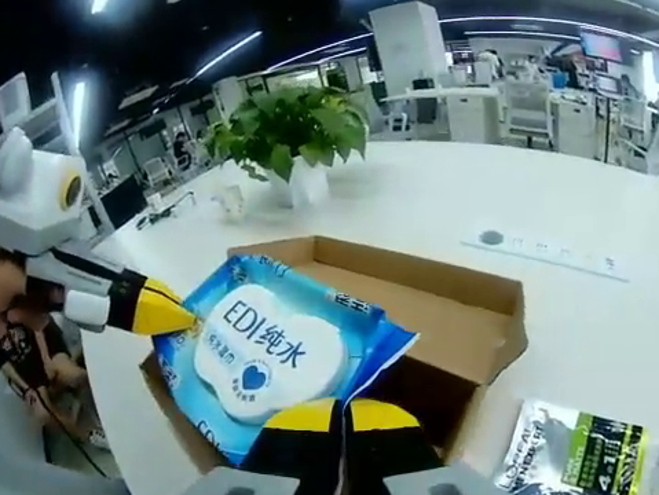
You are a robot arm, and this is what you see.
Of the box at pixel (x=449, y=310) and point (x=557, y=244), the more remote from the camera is point (x=557, y=244).
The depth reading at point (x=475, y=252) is 398 millimeters.
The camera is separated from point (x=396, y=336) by 122 millimeters.
